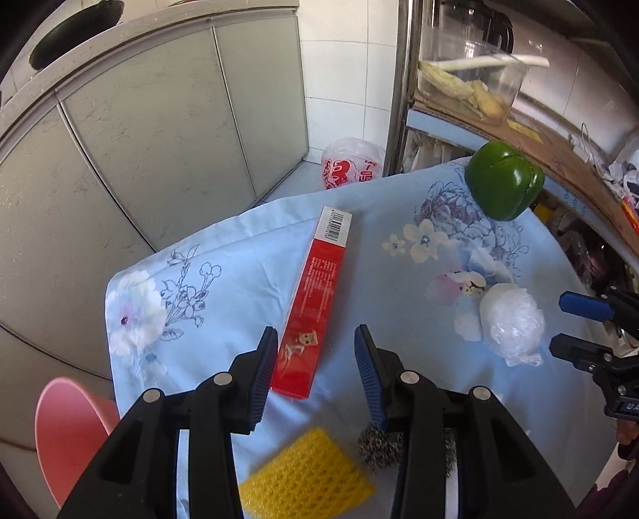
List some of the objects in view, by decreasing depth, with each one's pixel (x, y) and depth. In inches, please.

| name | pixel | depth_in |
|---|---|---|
| white plastic bag bundle | [346, 160] | 29.7 |
| green bell pepper | [499, 177] | 7.5 |
| red rectangular box | [301, 340] | 5.3 |
| white plastic bag bundle | [513, 323] | 5.0 |

